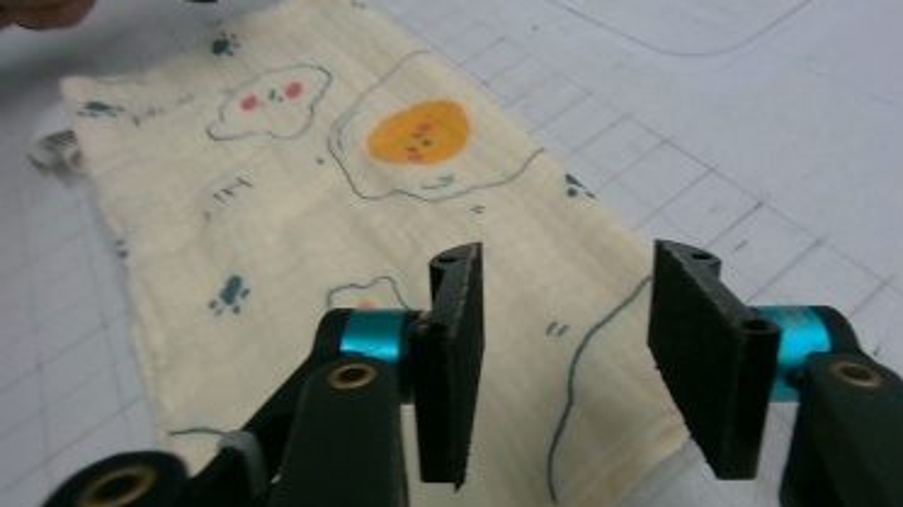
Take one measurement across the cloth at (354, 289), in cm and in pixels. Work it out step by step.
True span ≈ 16.0 cm
Opposite edges: (139, 352), (610, 215)
Span in pixels = sqrt((610 - 139)^2 + (352 - 215)^2) = 491 px
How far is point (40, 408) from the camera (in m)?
0.168
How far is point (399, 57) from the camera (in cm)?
22.7
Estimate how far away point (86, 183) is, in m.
0.236
